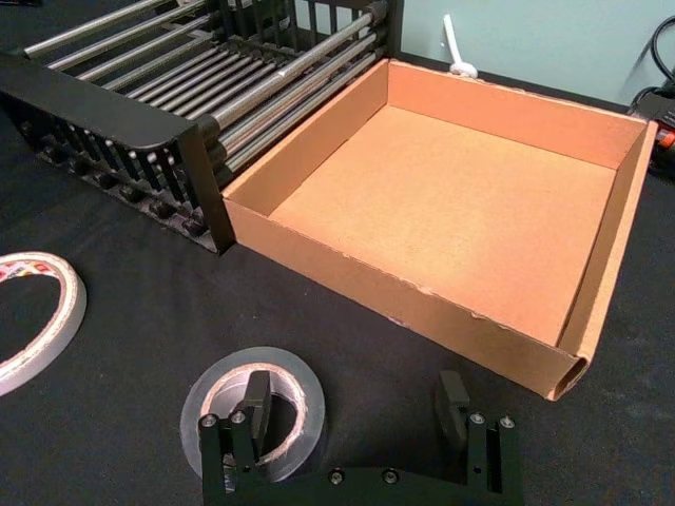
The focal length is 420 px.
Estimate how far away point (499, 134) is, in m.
0.332
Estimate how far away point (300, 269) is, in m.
0.245
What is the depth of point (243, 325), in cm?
22.8
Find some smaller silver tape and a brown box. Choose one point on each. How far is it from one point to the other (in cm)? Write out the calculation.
Smaller silver tape: at (216, 392), depth ≈ 18.0 cm
Brown box: at (465, 206), depth ≈ 28.3 cm
Offset across the image ≈ 16.8 cm
Depth offset = 28.3 - 18.0 = 10.3 cm
Total distance = √(offset across the image² + depth offset²) = √(16.8² + 10.3²) = 19.7 cm
